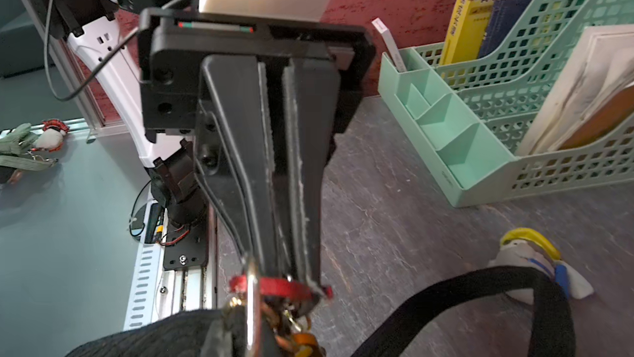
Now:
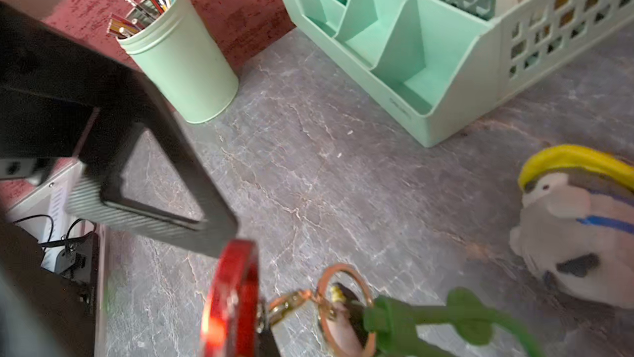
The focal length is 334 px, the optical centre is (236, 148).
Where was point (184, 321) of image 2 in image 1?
hidden
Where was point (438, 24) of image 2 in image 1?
[483, 143]
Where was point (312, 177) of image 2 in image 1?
[379, 196]
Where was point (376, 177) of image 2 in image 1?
[420, 211]
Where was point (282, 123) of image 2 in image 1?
[361, 156]
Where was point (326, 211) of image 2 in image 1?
[385, 218]
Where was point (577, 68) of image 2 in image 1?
[545, 200]
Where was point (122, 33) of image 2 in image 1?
hidden
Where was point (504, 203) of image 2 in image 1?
[488, 249]
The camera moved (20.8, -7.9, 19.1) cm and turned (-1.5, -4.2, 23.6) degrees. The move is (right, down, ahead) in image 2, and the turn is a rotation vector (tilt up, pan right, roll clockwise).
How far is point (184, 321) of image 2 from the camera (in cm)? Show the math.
Same point in image 1: hidden, so can't triangulate
Depth: about 33.3 cm
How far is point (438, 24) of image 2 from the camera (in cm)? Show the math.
Same point in image 1: (483, 143)
Lens distortion: small, but non-square pixels can throw off triangulation
Depth: about 29.8 cm
